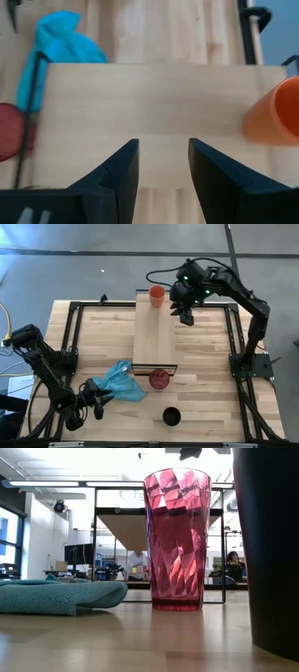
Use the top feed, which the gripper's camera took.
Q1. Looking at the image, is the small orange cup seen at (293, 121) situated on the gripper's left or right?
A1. right

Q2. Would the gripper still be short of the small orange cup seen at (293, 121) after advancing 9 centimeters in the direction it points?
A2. yep

